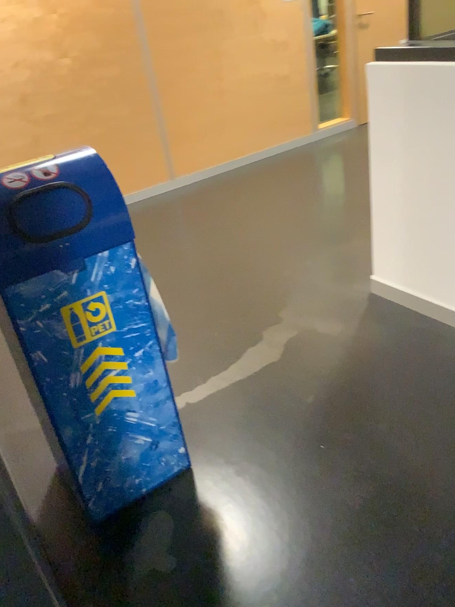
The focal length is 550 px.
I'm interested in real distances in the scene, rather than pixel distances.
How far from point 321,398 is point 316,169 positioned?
9.59 feet

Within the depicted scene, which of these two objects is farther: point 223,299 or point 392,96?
point 223,299

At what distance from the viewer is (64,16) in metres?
3.91

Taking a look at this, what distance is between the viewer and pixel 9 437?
2.07 m

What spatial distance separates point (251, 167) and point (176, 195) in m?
0.84

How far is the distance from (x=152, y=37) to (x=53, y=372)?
11.8 feet

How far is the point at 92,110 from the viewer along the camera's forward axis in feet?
13.9

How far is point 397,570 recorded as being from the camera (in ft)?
4.81

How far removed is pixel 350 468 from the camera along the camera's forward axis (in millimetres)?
1783

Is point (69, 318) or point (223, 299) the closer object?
point (69, 318)

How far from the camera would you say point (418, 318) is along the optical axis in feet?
8.09

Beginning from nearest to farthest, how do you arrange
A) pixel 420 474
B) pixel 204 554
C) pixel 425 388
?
1. pixel 204 554
2. pixel 420 474
3. pixel 425 388

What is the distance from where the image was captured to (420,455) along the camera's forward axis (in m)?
1.78

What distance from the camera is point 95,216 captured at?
1433 millimetres

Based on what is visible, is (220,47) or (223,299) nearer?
(223,299)

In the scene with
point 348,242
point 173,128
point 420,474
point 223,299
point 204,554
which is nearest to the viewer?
point 204,554

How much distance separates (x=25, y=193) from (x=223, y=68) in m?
3.89

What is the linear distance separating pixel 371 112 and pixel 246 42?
10.0 ft

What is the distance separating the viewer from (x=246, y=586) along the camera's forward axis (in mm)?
1497

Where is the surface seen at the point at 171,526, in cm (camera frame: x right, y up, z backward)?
(-17, -68, -170)

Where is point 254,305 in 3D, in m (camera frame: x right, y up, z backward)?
(0.14, -0.01, -2.80)

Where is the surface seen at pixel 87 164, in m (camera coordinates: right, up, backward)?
(-0.37, 0.37, -1.45)

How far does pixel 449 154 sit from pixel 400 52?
0.44 meters
